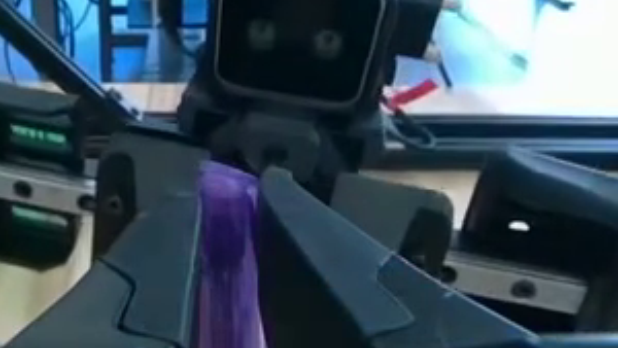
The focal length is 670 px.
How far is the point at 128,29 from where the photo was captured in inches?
113.97

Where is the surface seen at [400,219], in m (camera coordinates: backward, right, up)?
(-0.175, 0.022, -0.011)

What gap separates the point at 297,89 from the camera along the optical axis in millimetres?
195

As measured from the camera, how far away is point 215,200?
0.10 meters

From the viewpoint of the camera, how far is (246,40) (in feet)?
0.61

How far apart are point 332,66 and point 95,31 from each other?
254.5 centimetres

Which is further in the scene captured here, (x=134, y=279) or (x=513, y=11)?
(x=513, y=11)

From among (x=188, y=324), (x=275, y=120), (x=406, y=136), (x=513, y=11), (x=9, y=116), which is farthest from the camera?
(x=513, y=11)

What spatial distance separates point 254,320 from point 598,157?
573 mm

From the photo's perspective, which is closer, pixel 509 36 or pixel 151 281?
pixel 151 281

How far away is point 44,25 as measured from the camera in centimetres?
148.2

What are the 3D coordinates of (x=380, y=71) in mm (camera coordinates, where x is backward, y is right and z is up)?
(-192, 19, 29)

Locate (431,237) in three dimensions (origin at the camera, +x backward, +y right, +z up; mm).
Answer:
(-177, 29, -15)

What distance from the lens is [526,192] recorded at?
0.19 m

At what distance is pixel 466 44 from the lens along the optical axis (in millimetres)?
3280

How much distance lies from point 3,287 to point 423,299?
0.40 meters

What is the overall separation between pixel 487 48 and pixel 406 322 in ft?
10.88

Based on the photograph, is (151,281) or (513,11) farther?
(513,11)

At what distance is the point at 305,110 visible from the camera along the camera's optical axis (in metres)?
0.20

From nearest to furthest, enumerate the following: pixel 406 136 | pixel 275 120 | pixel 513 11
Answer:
pixel 275 120, pixel 406 136, pixel 513 11

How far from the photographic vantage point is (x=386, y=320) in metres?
0.07

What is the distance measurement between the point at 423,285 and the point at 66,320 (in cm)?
3.6

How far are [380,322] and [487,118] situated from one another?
0.61 metres
